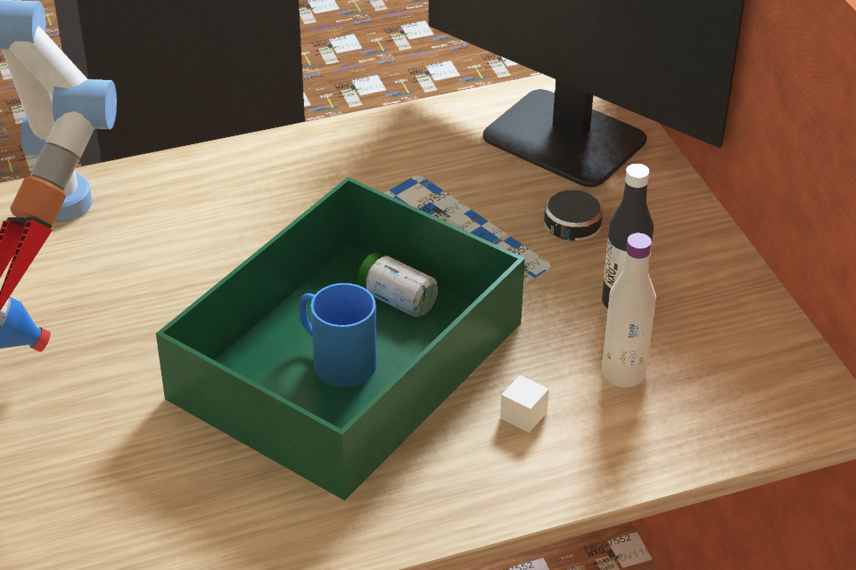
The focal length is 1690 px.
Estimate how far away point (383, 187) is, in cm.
256.9
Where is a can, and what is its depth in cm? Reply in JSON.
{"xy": [573, 215], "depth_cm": 246.6}
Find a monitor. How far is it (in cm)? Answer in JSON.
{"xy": [607, 57], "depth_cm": 250.9}
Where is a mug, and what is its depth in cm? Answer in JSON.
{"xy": [341, 333], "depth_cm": 218.0}
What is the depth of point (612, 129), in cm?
266.6
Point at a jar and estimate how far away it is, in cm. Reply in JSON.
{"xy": [398, 284], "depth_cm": 232.0}
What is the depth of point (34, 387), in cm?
224.4
